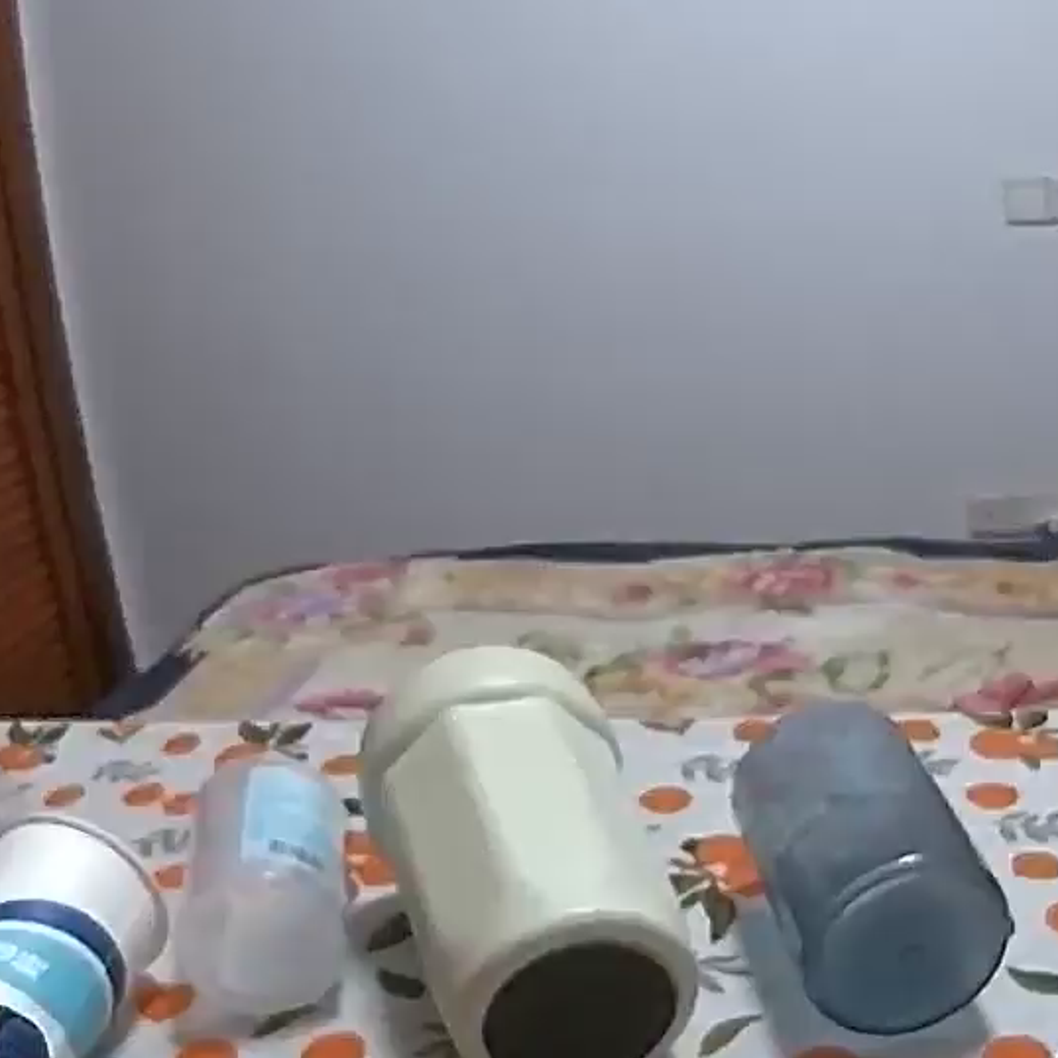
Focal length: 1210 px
After turning the image 90 degrees counterclockwise, is the cream mug below or above the blue-grey tumbler?
below
On which side should I place a label so it stays clear of the blue-grey tumbler, left or right?
left
